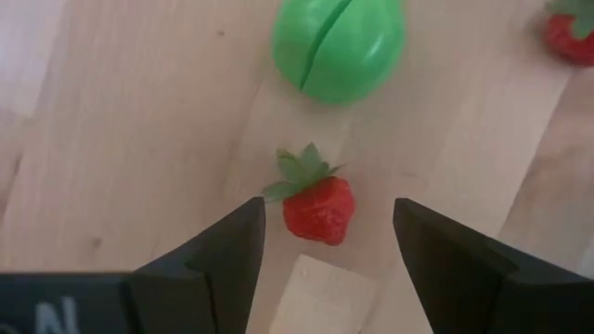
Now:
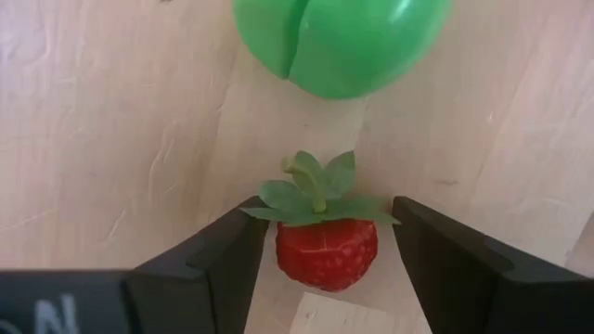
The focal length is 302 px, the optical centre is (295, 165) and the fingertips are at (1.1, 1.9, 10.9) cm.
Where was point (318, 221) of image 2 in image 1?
[310, 184]
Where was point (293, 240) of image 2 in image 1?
[295, 203]
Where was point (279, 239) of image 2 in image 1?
[285, 206]
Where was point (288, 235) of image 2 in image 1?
[290, 201]
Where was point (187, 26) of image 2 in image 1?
[235, 52]
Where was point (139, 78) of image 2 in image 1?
[197, 83]
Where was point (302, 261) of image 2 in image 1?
[301, 217]
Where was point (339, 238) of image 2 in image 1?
[325, 195]
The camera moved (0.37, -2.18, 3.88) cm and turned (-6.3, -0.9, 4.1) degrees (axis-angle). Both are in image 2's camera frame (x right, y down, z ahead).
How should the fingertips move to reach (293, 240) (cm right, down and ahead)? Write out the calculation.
In image 1: (295, 203)
Lens distortion: small
Without the rotation = (295, 203) rotated by (6.3, 0.9, -4.1) degrees = (301, 169)
Shift in y = 169 - 240 = -71 px
Pixels from centre = 169 - 165 = 4 px
Depth = (focal length * move down - pixels from centre * move ahead) / shift = (302 * (-2.18) - 4 * 3.88) / (-71) = (-658.36 - 15.52) / (-71) = -673.88 / (-71) = 9.5 cm
Right of the camera = (x - centre x) * depth / focal length = (293 - 295) * 9.5 / 302 = -0.1 cm
Down from the camera = (y - centre y) * depth / focal length = (240 - 165) * 9.5 / 302 = 2.4 cm
Offset = (right, down, depth) - fingertips = (-0.1, 2.4, 9.5) - (1.1, 1.9, 10.9) = (-1.2, 0.5, -1.4) cm
Between the fingers? yes
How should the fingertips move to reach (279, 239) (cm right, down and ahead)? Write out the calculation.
In image 1: (285, 206)
Lens distortion: small
Without the rotation = (285, 206) rotated by (6.3, 0.9, -4.1) degrees = (292, 173)
Shift in y = 173 - 239 = -66 px
Pixels from centre = 173 - 165 = 8 px
Depth = (focal length * move down - pixels from centre * move ahead) / shift = (302 * (-2.18) - 8 * 3.88) / (-66) = (-658.36 - 31.04) / (-66) = -689.4 / (-66) = 10.4 cm
Right of the camera = (x - centre x) * depth / focal length = (279 - 295) * 10.4 / 302 = -0.6 cm
Down from the camera = (y - centre y) * depth / focal length = (239 - 165) * 10.4 / 302 = 2.5 cm
Offset = (right, down, depth) - fingertips = (-0.6, 2.5, 10.4) - (1.1, 1.9, 10.9) = (-1.7, 0.6, -0.5) cm
Between the fingers? yes
